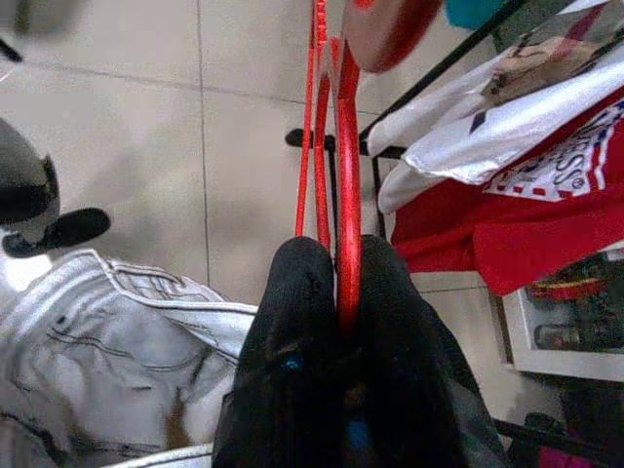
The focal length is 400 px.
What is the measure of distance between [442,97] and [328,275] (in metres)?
0.63

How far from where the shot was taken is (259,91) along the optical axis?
3.126 feet

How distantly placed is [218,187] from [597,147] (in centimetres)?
67.1

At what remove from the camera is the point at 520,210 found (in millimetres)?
513

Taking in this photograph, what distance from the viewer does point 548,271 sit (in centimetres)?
42.7

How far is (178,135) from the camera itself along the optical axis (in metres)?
0.85

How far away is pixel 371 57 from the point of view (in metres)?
0.06

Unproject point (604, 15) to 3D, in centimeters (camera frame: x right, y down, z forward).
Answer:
(29.3, -21.2, 39.3)

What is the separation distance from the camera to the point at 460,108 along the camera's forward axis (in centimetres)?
59.6

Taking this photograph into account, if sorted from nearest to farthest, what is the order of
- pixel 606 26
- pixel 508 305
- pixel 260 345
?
1. pixel 260 345
2. pixel 606 26
3. pixel 508 305

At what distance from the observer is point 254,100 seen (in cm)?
94.2

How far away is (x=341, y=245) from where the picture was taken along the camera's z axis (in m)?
0.07

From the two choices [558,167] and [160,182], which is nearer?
[558,167]

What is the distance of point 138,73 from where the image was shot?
0.85 meters

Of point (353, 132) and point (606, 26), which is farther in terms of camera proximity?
point (606, 26)

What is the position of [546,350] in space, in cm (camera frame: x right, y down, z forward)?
(60.7, 31.6, 100.5)

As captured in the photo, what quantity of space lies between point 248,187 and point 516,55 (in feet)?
1.90

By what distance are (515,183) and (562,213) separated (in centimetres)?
9.4

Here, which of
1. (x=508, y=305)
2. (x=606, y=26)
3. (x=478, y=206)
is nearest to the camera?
(x=606, y=26)

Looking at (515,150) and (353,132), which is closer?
(353,132)

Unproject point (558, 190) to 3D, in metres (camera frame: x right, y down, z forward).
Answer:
(0.301, -0.045, 0.476)

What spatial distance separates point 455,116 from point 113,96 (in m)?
0.68

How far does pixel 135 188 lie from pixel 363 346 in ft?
2.68
